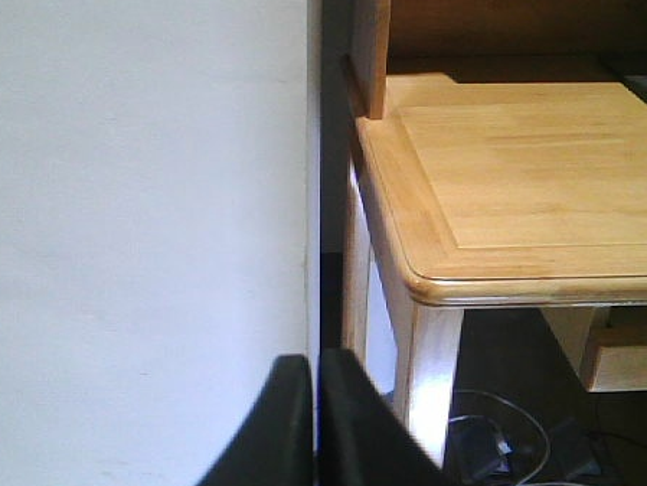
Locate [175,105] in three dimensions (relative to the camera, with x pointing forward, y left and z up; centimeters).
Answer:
(70.9, 14.9, 13.7)

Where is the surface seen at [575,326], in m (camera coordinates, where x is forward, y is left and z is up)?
(0.566, -0.197, -0.065)

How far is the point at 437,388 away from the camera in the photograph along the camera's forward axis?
1.852ft

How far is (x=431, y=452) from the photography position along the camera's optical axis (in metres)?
0.60

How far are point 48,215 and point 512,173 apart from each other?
0.48 metres

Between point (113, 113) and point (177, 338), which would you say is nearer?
point (113, 113)

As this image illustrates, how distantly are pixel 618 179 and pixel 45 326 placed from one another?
63.7 cm

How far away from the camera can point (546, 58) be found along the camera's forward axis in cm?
91.7

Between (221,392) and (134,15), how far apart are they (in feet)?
1.56

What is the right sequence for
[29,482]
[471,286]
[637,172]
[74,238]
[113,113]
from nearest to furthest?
1. [471,286]
2. [637,172]
3. [113,113]
4. [74,238]
5. [29,482]

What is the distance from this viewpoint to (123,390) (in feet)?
2.94

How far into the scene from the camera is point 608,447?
4.452 feet

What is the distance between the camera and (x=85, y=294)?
818 millimetres

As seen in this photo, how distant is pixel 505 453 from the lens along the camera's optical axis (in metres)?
1.32

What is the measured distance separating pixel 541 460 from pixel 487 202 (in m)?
0.88

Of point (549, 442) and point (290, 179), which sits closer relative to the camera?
point (290, 179)

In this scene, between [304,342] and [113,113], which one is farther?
[304,342]

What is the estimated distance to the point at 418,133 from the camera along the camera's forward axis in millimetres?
708

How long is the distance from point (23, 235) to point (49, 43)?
219mm

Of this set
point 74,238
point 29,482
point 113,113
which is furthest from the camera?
point 29,482

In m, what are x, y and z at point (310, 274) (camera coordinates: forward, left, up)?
(0.840, 0.015, -0.037)

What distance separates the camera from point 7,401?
88.9cm

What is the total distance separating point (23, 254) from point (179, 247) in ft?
0.56
